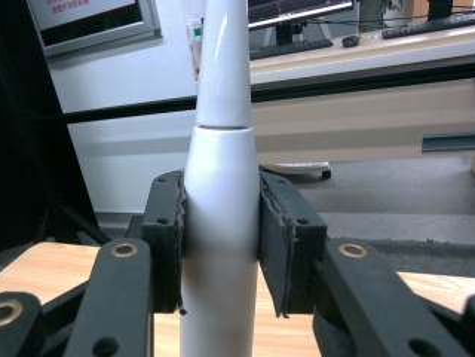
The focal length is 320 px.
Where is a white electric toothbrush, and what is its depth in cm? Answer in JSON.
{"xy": [218, 223], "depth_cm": 9.1}
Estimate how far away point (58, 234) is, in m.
1.556
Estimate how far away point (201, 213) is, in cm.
9.2
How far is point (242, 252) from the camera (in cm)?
9.4
